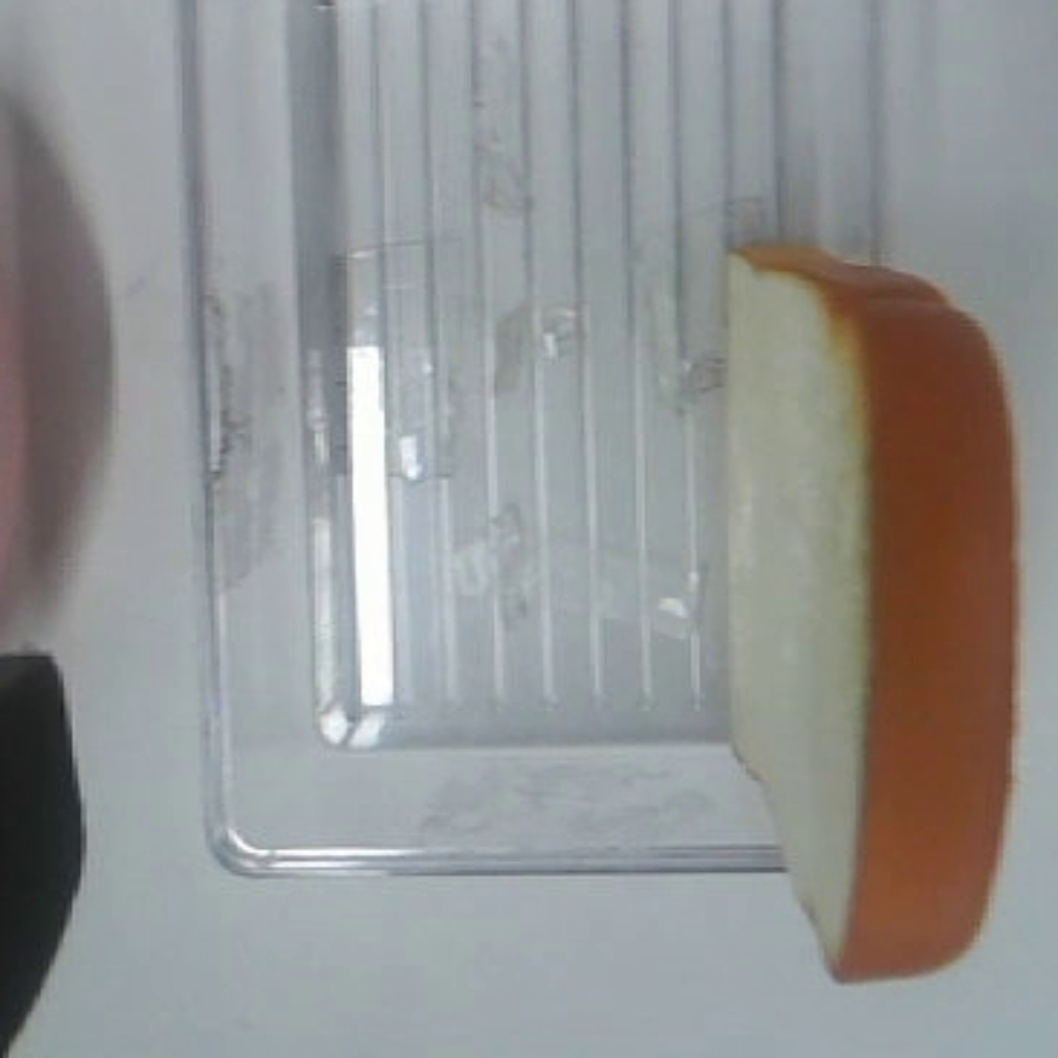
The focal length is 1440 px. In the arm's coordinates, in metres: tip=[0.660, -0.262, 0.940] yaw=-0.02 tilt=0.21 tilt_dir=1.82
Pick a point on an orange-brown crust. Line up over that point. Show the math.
Orange-brown crust: pixel (943, 481)
Going straight down, the gripper lands at: (596, 352)
Offset right in the picture ≈ 0.046 m
Offset up in the picture ≈ 0.005 m, ignoring height (the point only appears below the landing spot because of the viewpoint)
Picture right, in the arm's axes = (cos(yaw), sin(yaw)) = (cos(-0.02), sin(-0.02)) = (1.000, -0.020)
Picture up, in the arm's axes = (-sin(yaw), cos(yaw)) = (0.020, 1.000)
Move = offset right × picture right + offset up × picture up = 0.046 × (1.000, -0.020) + 0.005 × (0.020, 1.000) = (0.046, 0.004) m
New position = tip + move = (0.660, -0.262) + (0.046, 0.004) = (0.706, -0.258) m
Length of the move = √(0.046² + 0.004²) = 0.046 m
Lined up to begin with (within 0.02 m)? 0.046 ≥ 0.02, so no
